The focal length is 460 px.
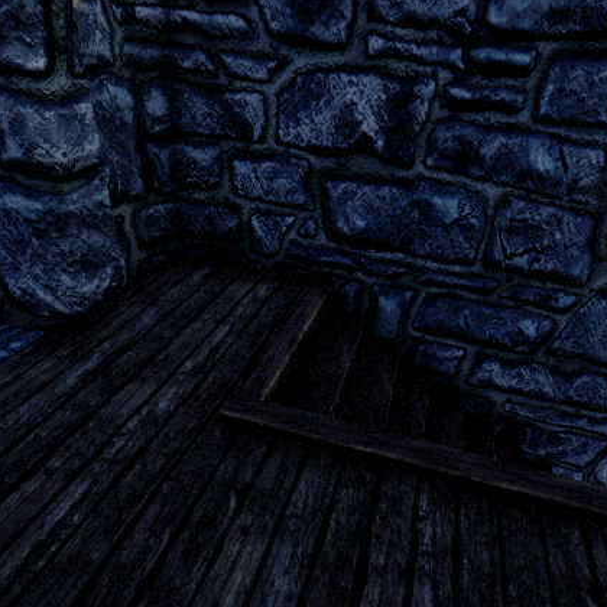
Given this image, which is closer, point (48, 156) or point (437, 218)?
point (48, 156)

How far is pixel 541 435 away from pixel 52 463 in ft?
13.0

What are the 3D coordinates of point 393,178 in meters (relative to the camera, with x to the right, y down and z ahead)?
(0.69, -0.92, 3.60)

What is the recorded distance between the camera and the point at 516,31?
3043 mm

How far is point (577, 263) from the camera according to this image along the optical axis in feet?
11.3

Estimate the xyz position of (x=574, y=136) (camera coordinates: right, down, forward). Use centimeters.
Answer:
(182, -109, 316)

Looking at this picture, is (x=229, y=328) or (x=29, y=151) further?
(x=229, y=328)

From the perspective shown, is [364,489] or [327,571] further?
[364,489]

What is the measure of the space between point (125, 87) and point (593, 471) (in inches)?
198

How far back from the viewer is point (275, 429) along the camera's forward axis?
233 cm

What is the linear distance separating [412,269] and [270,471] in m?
2.28

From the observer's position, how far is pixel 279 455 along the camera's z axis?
223 centimetres

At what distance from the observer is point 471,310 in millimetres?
3829

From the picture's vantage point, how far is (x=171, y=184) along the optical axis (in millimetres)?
3981

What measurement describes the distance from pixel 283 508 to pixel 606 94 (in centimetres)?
317

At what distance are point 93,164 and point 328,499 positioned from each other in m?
2.29

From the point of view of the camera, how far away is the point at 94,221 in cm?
292

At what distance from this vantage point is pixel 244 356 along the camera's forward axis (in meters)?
2.98

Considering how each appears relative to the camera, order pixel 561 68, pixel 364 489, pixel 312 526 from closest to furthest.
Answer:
pixel 312 526 → pixel 364 489 → pixel 561 68

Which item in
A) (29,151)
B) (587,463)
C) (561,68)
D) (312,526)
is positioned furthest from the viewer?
(587,463)

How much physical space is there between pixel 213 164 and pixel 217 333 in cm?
155

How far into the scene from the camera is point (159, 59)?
3577mm

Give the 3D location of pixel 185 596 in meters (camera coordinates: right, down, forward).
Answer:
(-0.42, 1.06, 1.58)
